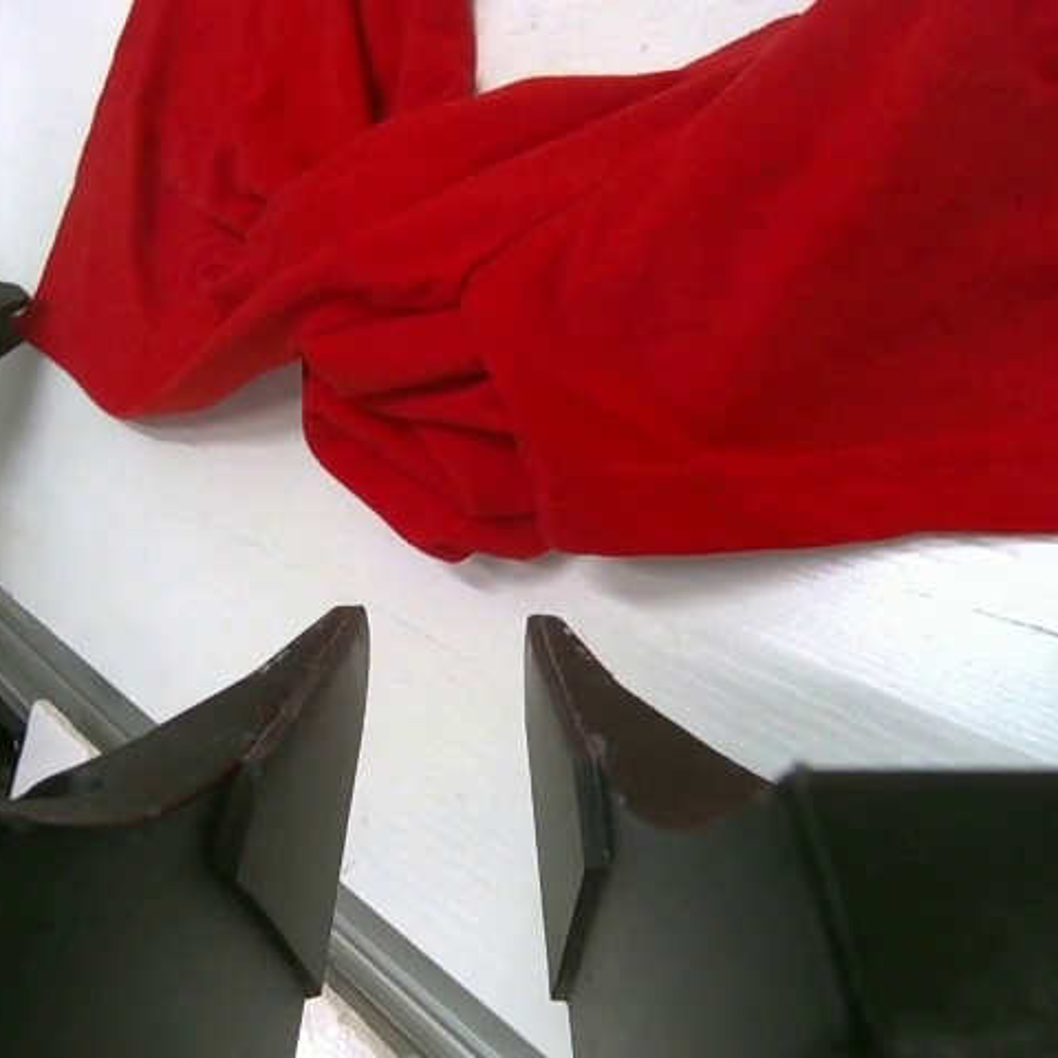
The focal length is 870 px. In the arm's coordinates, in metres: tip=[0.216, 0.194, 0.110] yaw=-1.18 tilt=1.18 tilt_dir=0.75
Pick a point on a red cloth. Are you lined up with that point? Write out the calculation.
Red cloth: pixel (838, 281)
Going straight down, the gripper lands at: (693, 654)
Error right in the image ~ 0.052 m
Error up in the image ~ 0.073 m
Image right, in the arm's axes = (cos(yaw), sin(yaw)) = (cos(-1.18), sin(-1.18)) = (0.381, -0.925)
Image up, in the arm's axes = (-sin(yaw), cos(yaw)) = (0.925, 0.381)
Move = error right * image right + error up * image up = 0.052 * (0.381, -0.925) + 0.073 * (0.925, 0.381) = (0.087, -0.020) m
Target = tip + move = (0.216, 0.194) + (0.087, -0.020) = (0.303, 0.174) m
Length of the move = sqrt(0.087**2 + (-0.020)**2) = 0.089 m
Lined up (within 0.02 m)? 0.089 >= 0.02, so no
